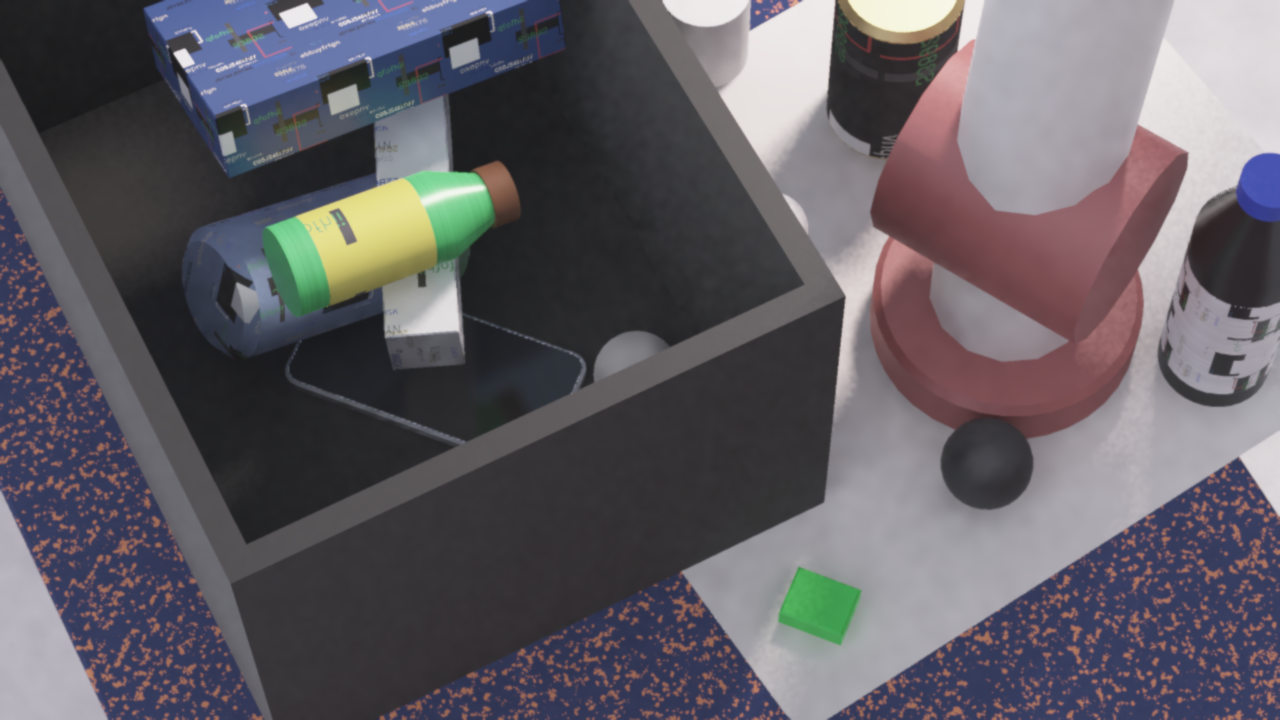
Check: the can at (885, 65) nearer than 4 metres to camera?
yes

Give me the depth of the block at (819, 606). Tell me briefly.
Its depth is about 1.57 metres.

Can you measure the spot at (258, 40) to the bottle at (385, 234)? Tell me briefly.
About 0.11 metres.

Is the bottle at (385, 234) in excess of 0.7 metres from the lens?
yes

depth of the spot at (728, 331)
Tell me briefly.
Close to 1.41 metres.

How far is the spot at (805, 655) from me, looking through this camera? Tell me briefly.
Depth: 1.57 metres.

Is the gap between the camera and the spot at (60, 30) smaller than 0.69 metres?
no

